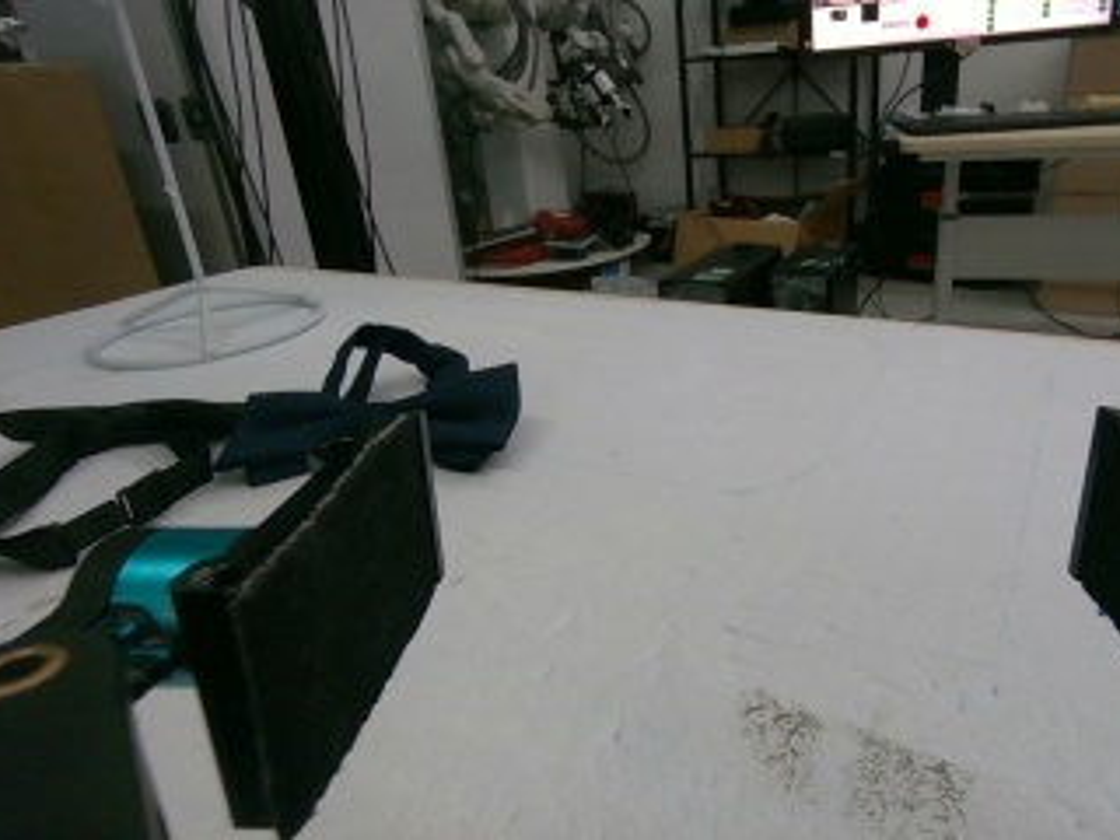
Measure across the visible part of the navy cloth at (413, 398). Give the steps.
True span ≈ 11.4 cm
Opposite edges: (243, 410), (518, 392)
Span in the image = √((518 - 243)² + (410 - 392)²) = 276 px
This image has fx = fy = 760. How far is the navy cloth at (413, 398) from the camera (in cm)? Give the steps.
Distance from the camera = focal length × true span / span in the image = 760 × 11.4 / 276 = 31.4 cm
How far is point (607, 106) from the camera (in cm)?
289.0
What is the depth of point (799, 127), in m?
2.83
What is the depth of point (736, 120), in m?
3.25
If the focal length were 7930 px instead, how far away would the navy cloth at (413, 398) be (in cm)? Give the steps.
Distance from the camera = focal length × true span / span in the image = 7930 × 11.4 / 276 = 327.5 cm
